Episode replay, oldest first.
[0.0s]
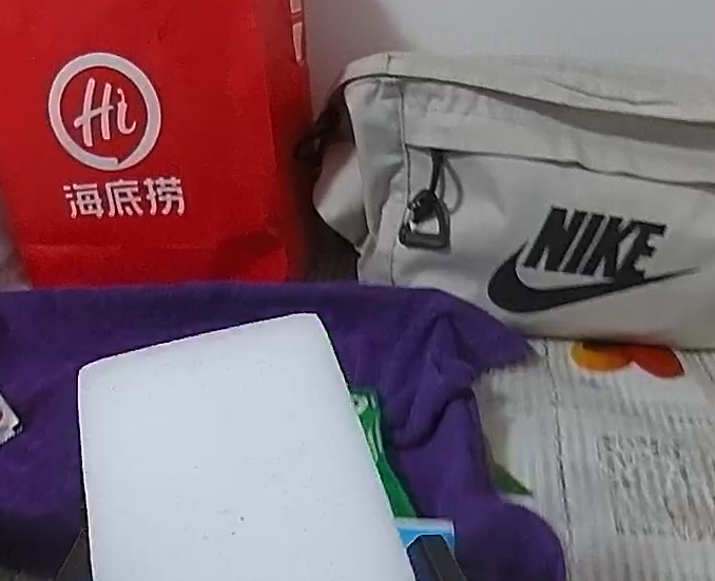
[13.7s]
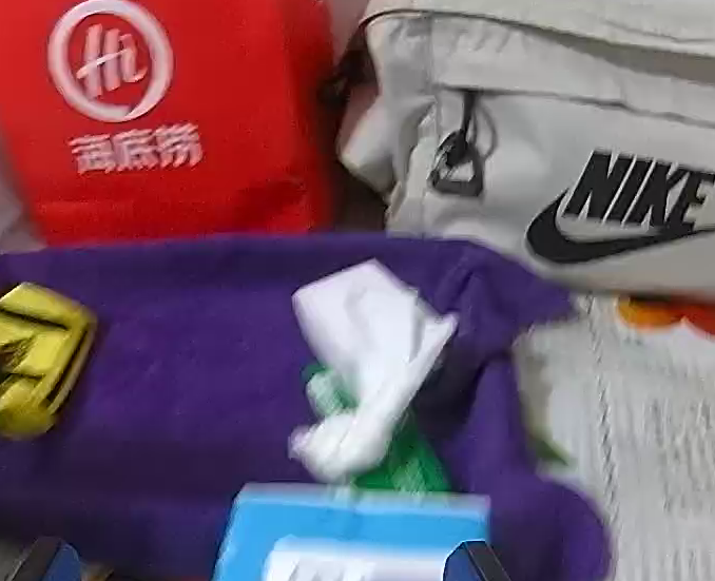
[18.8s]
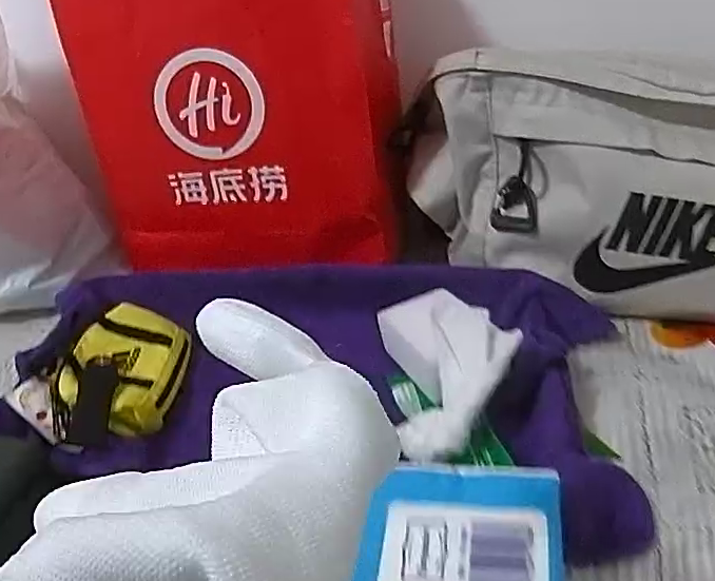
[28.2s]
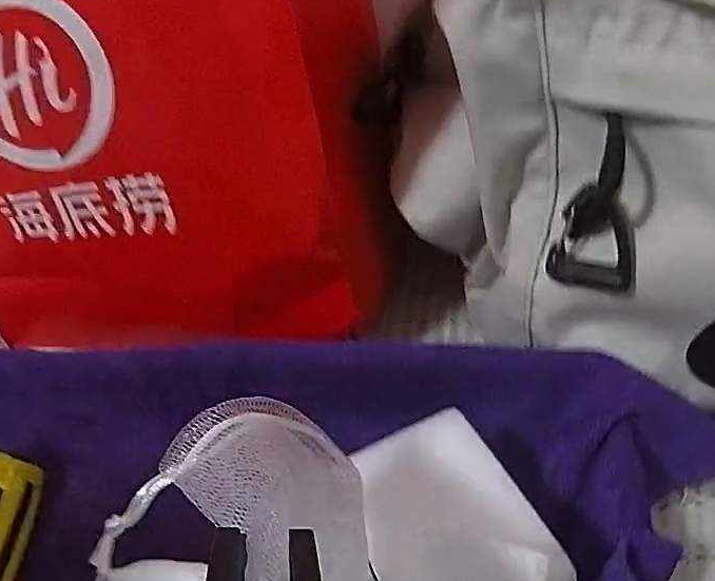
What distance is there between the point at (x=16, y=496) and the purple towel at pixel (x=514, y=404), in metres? roughly 0.204 metres
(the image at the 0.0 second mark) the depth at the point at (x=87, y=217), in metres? roughly 0.449 metres
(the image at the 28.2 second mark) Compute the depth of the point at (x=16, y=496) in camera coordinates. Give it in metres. roughly 0.232 metres
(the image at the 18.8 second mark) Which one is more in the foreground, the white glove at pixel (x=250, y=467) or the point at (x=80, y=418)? the white glove at pixel (x=250, y=467)
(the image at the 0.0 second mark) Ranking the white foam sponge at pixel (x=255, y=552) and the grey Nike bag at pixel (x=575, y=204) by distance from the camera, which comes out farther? the grey Nike bag
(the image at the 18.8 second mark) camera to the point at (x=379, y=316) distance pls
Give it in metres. roughly 0.416 metres
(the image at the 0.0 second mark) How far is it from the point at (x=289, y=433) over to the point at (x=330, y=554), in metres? roughly 0.024 metres
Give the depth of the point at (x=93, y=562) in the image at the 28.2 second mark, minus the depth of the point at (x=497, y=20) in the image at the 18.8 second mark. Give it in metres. -0.287 metres
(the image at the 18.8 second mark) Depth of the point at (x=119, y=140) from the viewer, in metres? roughly 0.477 metres
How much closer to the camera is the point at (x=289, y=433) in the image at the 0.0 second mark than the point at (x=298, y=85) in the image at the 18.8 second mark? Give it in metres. 0.318 metres
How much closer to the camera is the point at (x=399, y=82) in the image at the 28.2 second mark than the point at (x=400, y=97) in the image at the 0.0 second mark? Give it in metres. 0.112 metres
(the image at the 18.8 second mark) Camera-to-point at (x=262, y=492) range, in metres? roughly 0.090 metres
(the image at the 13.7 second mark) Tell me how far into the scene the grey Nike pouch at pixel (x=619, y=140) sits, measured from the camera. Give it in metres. roughly 0.345 metres
